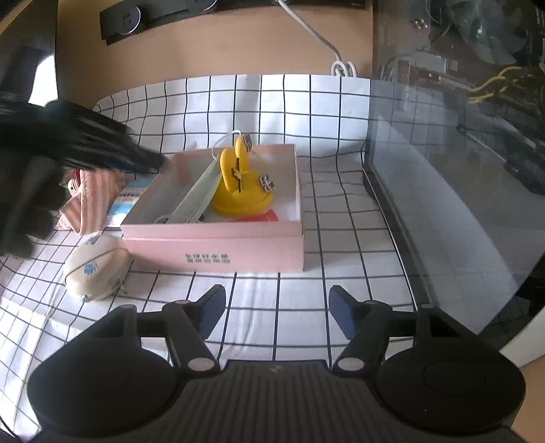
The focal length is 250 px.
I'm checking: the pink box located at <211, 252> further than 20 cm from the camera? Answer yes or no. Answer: Yes
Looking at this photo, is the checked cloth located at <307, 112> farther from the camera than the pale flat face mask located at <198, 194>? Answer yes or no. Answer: Yes
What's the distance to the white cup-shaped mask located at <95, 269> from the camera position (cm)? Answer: 23.8 cm
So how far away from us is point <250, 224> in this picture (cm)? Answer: 23.5 cm
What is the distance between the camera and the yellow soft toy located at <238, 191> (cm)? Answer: 32.5 cm
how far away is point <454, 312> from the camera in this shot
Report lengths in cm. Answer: 17.8 cm
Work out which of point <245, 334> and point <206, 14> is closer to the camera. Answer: Point <245, 334>
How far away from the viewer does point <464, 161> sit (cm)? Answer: 16.9 cm
